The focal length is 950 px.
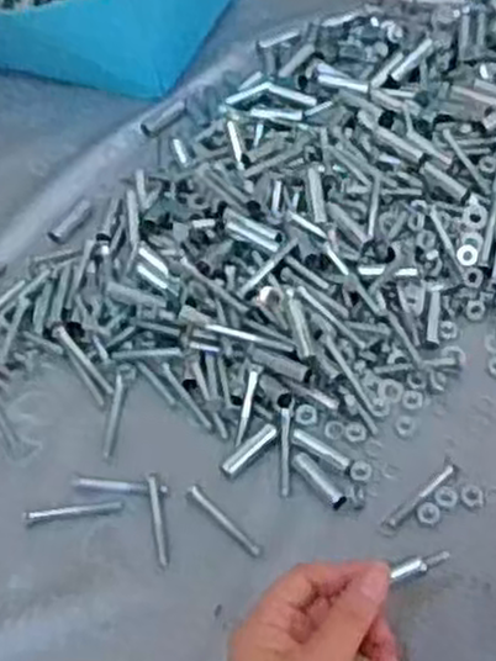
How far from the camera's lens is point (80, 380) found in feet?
2.001

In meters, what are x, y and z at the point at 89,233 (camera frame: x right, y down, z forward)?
(-0.110, -0.067, 0.692)

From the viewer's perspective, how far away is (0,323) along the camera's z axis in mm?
639

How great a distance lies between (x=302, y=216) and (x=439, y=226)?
0.299ft

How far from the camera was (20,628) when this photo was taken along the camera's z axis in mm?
507

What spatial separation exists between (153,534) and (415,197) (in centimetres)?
28.3

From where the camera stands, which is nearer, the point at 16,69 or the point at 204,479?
the point at 204,479

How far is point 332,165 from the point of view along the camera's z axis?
65.8 centimetres

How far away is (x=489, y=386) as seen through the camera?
581 mm

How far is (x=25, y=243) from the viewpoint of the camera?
694 millimetres

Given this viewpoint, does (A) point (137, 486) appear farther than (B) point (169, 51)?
No

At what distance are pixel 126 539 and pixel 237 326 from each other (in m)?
0.152

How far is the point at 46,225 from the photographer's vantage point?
0.705 meters

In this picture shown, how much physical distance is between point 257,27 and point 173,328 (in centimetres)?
34.2

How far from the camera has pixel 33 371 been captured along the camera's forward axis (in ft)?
2.028

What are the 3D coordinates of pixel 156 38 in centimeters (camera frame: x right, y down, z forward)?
(-7.0, -22.7, 78.0)

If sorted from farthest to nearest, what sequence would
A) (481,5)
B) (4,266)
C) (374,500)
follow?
(481,5) → (4,266) → (374,500)

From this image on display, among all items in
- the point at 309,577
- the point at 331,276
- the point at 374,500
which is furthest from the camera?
the point at 331,276

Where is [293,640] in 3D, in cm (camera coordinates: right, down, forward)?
(2.0, 13.9, 41.5)

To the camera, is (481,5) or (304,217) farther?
(481,5)

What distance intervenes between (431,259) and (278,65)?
0.247 meters

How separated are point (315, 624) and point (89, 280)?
305 mm

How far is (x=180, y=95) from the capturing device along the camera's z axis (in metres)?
0.783
